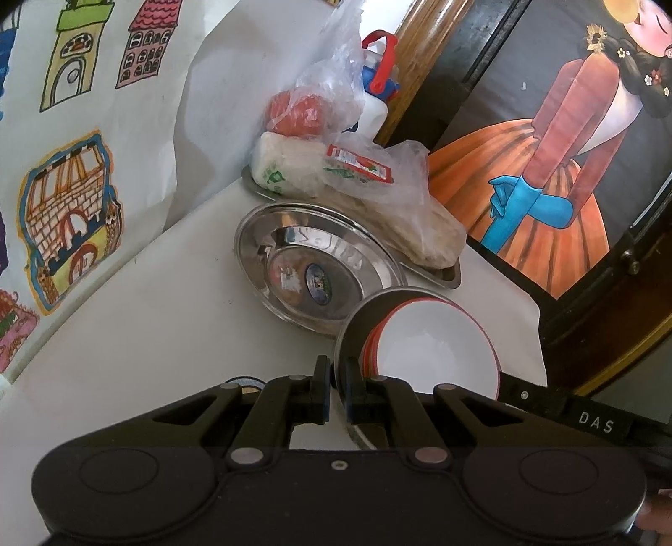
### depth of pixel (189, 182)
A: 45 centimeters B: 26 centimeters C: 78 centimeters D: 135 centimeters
B

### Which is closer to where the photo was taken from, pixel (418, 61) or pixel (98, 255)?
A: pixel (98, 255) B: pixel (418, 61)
A

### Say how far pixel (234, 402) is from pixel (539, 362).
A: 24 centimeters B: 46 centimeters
B

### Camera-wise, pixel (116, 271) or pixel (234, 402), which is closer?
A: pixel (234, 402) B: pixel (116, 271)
A

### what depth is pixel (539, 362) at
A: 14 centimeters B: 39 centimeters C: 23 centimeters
B

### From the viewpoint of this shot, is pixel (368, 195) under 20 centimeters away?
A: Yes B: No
B

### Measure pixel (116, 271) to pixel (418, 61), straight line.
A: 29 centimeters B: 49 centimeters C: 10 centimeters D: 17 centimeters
B

